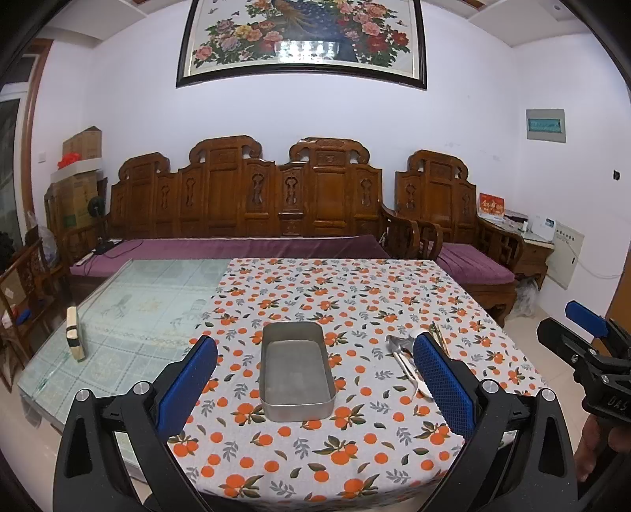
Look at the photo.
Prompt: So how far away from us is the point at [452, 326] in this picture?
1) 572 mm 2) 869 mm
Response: 1) 572 mm

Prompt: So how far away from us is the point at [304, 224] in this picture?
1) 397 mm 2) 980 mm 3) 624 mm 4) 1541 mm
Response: 4) 1541 mm

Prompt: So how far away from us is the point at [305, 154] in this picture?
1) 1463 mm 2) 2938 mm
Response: 1) 1463 mm

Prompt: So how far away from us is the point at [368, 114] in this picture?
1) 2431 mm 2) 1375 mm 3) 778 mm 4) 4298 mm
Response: 2) 1375 mm

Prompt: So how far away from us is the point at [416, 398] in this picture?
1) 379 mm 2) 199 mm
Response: 1) 379 mm

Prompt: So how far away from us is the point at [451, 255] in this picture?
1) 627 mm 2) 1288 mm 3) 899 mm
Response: 2) 1288 mm

